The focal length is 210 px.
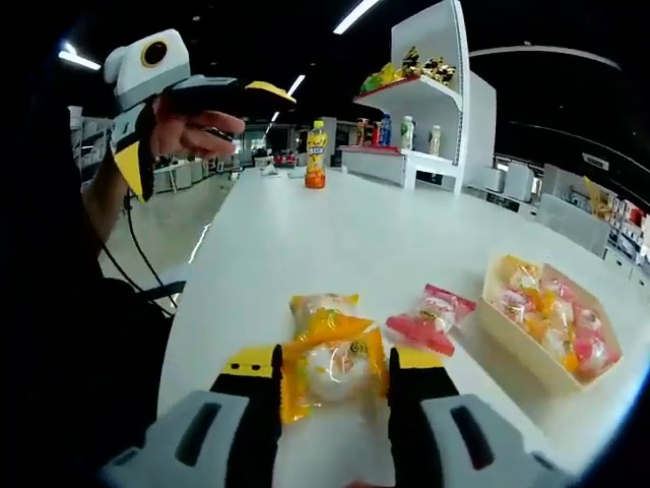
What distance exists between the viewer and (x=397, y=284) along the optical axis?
0.201 metres

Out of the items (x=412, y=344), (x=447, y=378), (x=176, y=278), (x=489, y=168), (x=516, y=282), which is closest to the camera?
(x=447, y=378)

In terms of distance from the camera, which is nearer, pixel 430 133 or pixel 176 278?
pixel 176 278

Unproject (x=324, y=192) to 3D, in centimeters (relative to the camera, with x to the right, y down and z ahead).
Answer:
(-2.8, -15.2, 60.8)

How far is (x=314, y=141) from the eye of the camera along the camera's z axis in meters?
0.596

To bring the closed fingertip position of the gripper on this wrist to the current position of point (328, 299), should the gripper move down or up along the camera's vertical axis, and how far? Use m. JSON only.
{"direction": "up", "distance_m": 0.019}

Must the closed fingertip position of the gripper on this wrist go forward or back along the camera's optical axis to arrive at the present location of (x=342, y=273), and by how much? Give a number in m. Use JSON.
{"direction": "forward", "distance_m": 0.086}

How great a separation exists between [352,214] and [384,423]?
0.371 metres

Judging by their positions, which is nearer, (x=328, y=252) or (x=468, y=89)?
(x=328, y=252)

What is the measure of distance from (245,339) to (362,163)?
1155mm

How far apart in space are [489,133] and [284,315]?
362.3cm

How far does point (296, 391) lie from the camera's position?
8.2cm

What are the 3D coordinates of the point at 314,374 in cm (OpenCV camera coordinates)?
(-1.0, 6.2, 8.8)

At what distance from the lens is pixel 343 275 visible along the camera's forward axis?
211mm

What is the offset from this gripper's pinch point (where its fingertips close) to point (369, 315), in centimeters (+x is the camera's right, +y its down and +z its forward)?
(1.6, -0.1, 3.0)

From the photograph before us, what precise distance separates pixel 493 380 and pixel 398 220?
342 millimetres

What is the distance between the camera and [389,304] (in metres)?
0.172

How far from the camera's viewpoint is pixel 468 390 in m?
0.090

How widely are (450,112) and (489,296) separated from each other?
1.100 meters

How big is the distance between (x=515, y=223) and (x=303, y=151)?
540.8 cm

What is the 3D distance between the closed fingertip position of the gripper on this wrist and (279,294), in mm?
76

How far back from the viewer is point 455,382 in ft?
0.321

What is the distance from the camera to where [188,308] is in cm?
14.1

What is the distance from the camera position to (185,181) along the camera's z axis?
13.681 feet

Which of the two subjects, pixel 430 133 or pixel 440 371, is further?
pixel 430 133

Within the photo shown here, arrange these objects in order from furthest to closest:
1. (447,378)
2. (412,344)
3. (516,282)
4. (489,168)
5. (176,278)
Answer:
1. (489,168)
2. (176,278)
3. (516,282)
4. (412,344)
5. (447,378)

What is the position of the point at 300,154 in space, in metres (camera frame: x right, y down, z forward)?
(-0.891, -2.376, 5.193)
